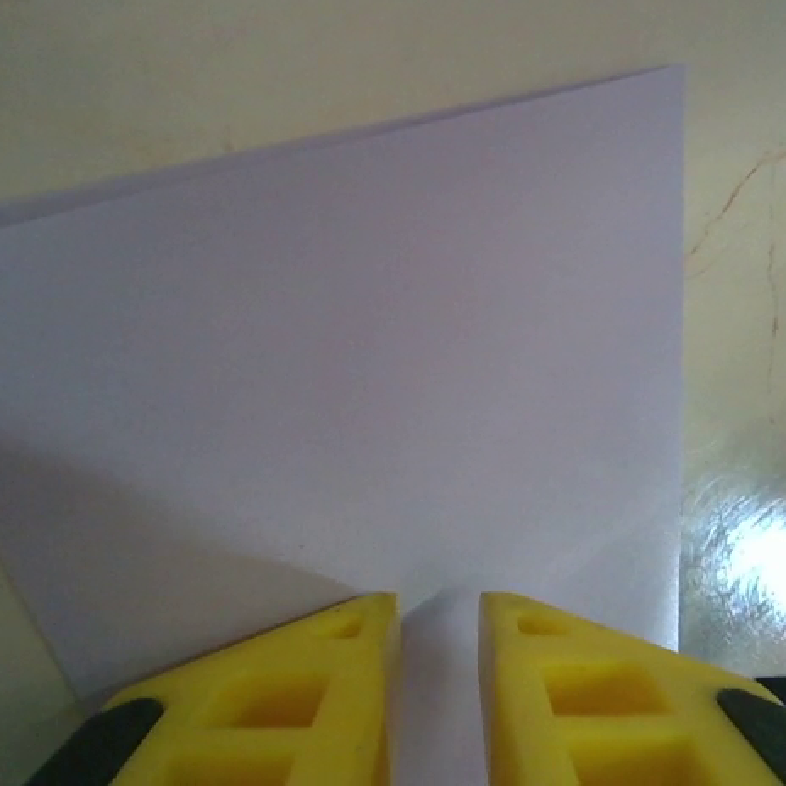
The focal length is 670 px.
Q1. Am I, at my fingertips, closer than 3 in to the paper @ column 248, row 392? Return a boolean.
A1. True

